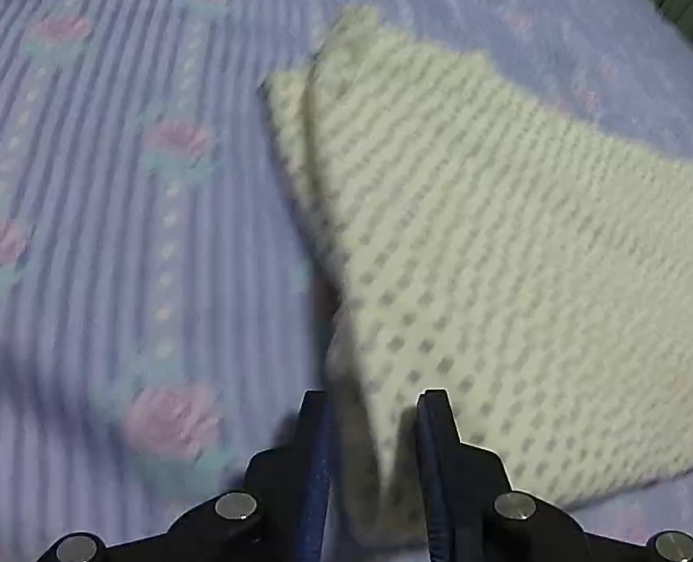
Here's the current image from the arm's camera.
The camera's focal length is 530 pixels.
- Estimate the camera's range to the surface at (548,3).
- Around 0.395 meters.
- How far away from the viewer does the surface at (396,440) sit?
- Around 0.117 meters.
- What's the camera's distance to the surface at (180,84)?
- Around 0.161 meters.
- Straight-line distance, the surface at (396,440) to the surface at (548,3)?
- Around 0.428 meters.
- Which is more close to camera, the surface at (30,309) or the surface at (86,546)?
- The surface at (86,546).
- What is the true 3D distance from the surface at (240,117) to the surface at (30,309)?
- Around 0.092 meters.
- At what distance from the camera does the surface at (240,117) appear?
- Around 0.167 meters.
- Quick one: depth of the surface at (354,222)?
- Around 0.148 meters.
